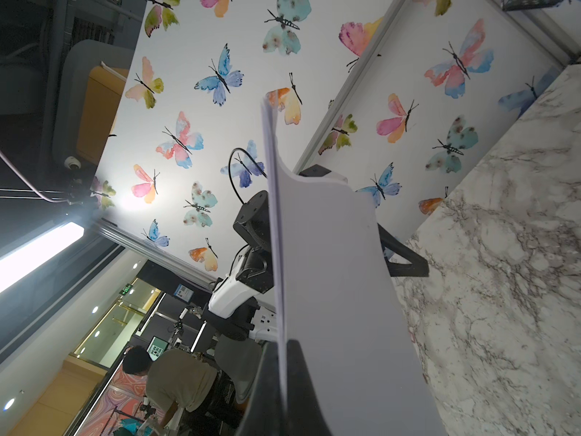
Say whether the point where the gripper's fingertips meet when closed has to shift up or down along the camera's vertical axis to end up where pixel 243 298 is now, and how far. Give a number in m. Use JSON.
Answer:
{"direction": "down", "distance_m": 0.088}

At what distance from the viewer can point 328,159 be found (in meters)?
0.742

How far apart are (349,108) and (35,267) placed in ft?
2.952

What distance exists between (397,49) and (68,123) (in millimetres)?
2484

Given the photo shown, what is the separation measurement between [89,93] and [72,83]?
0.355 ft

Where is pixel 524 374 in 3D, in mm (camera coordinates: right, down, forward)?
(355, 222, 395)

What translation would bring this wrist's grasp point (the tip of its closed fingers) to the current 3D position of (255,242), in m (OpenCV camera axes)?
(-0.045, -0.018, 0.245)

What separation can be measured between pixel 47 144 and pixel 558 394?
120.70 inches

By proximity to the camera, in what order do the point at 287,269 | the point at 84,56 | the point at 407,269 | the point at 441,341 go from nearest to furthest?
the point at 287,269, the point at 407,269, the point at 441,341, the point at 84,56

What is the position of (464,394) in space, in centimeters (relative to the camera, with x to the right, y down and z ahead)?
(30.5, 28.8, 45.0)

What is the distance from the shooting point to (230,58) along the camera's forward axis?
0.644 meters

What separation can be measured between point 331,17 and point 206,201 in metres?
0.584

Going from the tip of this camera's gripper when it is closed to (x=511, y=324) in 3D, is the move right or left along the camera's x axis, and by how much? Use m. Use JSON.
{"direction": "right", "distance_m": 0.378}

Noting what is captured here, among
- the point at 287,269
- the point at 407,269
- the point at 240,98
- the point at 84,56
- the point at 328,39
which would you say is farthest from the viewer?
the point at 84,56

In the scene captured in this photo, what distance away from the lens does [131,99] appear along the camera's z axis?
678 mm

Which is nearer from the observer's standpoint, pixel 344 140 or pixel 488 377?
pixel 488 377

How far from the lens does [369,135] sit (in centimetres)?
71.2

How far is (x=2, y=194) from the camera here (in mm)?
540

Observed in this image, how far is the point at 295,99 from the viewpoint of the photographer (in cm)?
68.0

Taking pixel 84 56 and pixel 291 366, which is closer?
pixel 291 366

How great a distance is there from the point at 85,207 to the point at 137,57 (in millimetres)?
443

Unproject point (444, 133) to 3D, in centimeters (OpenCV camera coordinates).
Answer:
(42.5, -21.9, 70.4)

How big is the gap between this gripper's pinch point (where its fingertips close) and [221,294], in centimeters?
40.7

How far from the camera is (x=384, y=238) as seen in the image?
0.264m

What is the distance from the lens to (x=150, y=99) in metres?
0.680

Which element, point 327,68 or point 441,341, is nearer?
point 441,341

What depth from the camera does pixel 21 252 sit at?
557mm
